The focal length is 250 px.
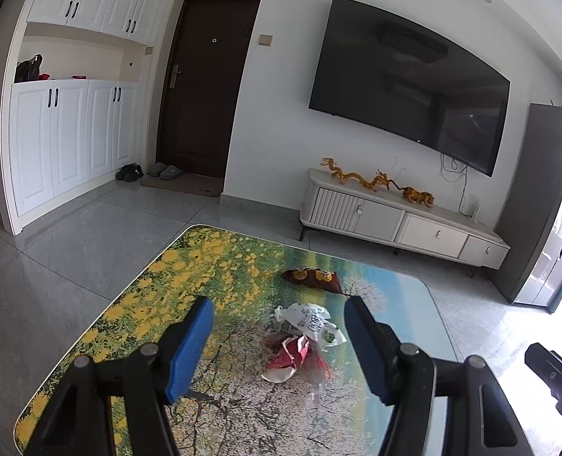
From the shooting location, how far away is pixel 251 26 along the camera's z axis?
176.1 centimetres

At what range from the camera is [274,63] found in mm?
1431

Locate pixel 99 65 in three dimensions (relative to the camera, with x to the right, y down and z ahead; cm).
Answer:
(-163.4, -148.8, 144.4)

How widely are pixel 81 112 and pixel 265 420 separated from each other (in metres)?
2.11

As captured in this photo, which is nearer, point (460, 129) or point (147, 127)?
point (460, 129)

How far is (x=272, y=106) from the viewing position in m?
1.55

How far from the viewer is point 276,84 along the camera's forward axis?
148.7 cm

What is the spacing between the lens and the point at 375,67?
4.290 ft

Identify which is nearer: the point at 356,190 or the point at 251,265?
the point at 251,265

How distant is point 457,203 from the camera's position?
1.70 metres

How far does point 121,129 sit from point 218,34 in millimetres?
1300

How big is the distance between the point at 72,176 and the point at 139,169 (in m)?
0.78

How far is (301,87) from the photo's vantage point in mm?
1473

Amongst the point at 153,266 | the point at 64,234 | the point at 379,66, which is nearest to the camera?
the point at 153,266

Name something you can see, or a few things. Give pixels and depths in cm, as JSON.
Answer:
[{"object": "tabletop", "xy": [153, 281], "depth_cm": 37.7}]

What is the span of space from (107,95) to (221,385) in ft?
7.38

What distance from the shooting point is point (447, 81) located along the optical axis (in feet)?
4.14

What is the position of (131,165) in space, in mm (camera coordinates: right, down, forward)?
(-1454, -616, 2077)
